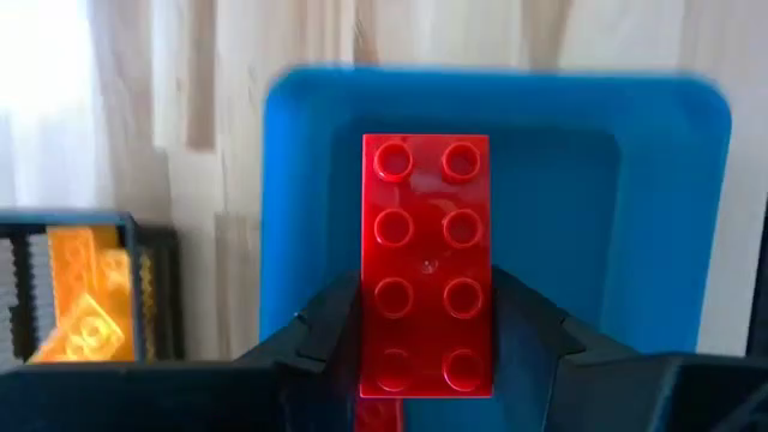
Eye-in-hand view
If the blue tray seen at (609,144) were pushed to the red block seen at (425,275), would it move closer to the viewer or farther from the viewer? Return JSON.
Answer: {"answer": "closer"}
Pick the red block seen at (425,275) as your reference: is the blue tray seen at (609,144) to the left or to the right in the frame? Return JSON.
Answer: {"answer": "right"}
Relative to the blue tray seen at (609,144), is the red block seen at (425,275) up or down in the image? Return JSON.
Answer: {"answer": "down"}
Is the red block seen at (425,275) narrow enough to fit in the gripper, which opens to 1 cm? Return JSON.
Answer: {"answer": false}
